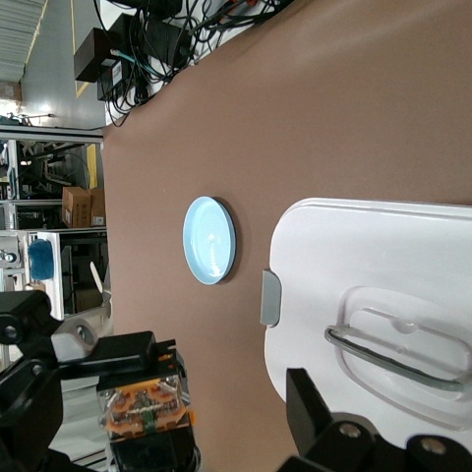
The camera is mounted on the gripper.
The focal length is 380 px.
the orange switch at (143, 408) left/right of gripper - left
